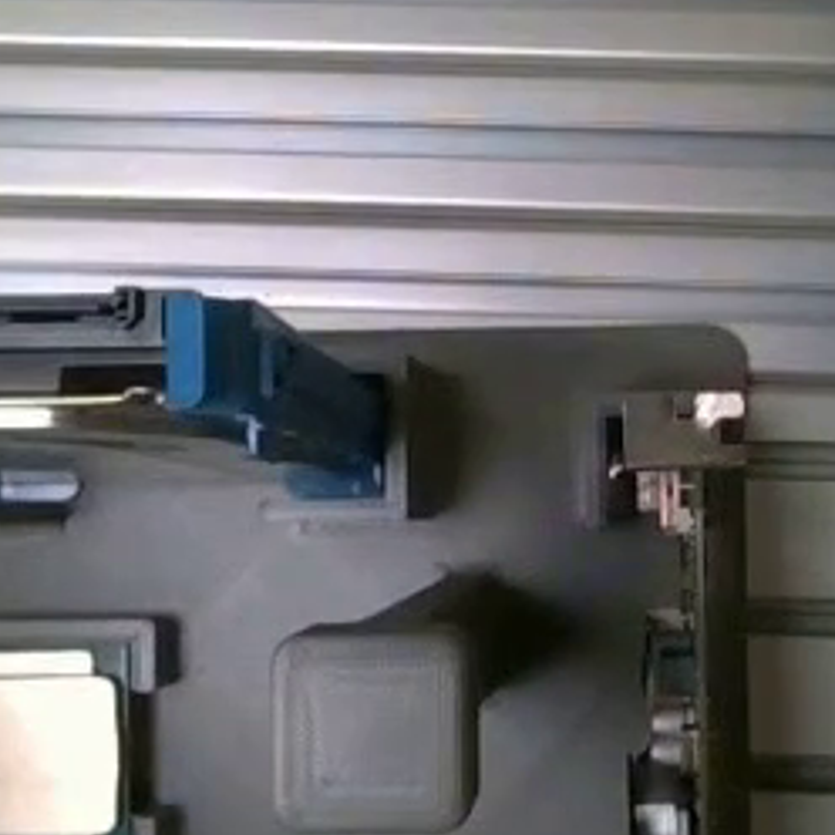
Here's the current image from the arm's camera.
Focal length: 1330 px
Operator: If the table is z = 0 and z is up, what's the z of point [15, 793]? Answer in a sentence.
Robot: Point [15, 793] is 2.3 cm above the table.
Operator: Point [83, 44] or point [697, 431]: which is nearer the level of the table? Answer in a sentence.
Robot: The one that's lower is point [83, 44].
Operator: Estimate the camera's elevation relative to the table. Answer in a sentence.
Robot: The camera is 34.1 cm above the table.
